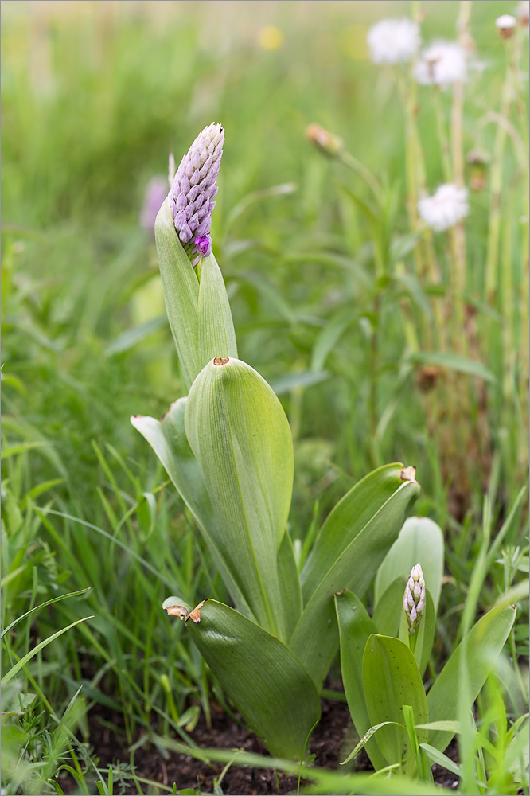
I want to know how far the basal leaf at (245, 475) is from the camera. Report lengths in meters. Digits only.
0.413
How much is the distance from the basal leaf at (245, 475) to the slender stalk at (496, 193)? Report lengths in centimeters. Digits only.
28.3
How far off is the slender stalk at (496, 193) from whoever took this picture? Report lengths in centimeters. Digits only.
60.3
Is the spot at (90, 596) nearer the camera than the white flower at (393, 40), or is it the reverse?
spot at (90, 596)
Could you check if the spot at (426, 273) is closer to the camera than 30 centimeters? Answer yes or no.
No
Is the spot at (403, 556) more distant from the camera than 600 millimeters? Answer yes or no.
No
